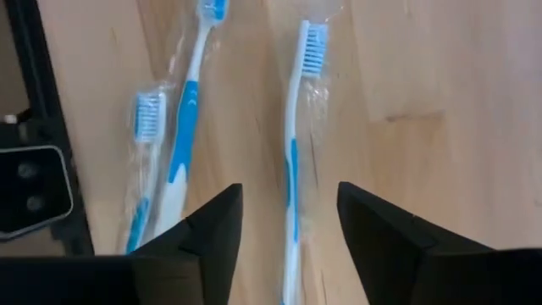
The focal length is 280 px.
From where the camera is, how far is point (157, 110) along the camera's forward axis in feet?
0.54

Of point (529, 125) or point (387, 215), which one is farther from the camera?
point (529, 125)

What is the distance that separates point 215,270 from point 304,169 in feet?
0.35

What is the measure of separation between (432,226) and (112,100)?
0.18m

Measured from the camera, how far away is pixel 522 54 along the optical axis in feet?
0.49

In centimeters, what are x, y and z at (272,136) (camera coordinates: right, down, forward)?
(0.2, -0.7, 16.5)

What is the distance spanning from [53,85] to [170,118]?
0.08 meters

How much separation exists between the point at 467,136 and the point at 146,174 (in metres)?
0.19

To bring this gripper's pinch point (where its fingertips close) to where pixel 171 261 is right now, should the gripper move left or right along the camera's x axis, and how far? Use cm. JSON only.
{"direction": "left", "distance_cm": 2.8}

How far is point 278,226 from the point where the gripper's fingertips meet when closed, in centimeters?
6.9

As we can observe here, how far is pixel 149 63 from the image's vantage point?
0.541 ft

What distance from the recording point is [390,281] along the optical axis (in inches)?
2.82

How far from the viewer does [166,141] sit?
0.17 metres

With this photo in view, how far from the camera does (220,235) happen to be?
0.07m

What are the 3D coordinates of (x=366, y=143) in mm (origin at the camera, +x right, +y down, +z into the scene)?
(57, -3, 161)

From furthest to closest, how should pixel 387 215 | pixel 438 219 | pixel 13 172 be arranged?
pixel 438 219
pixel 13 172
pixel 387 215

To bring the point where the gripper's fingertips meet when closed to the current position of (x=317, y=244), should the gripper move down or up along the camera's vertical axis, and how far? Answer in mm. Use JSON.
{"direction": "down", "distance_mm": 41}

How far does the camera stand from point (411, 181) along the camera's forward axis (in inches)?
6.38

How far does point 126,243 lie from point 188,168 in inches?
2.62

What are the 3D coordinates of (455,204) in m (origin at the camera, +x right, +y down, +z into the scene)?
(0.110, 0.033, 0.161)

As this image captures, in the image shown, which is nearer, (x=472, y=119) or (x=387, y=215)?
(x=387, y=215)

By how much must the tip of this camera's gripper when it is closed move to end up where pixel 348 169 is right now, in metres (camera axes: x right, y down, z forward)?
(0.036, -0.007, 0.055)

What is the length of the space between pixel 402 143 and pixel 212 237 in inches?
5.24

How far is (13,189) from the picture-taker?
0.14 metres

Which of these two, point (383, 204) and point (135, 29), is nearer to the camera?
point (383, 204)

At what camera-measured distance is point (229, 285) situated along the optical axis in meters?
0.09

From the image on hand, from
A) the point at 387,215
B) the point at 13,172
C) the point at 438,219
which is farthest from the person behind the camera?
the point at 438,219
